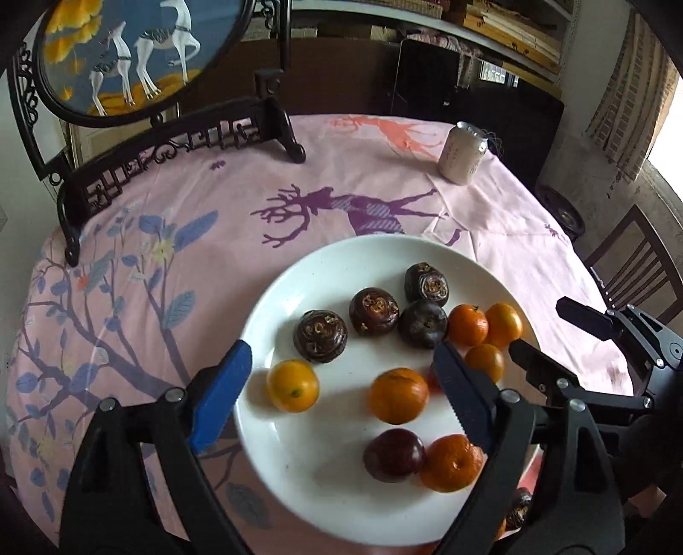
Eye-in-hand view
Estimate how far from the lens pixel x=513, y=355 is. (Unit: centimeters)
About 13.3cm
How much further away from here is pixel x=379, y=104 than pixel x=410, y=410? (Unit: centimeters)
About 75.0cm
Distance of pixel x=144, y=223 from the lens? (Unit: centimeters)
About 25.8cm
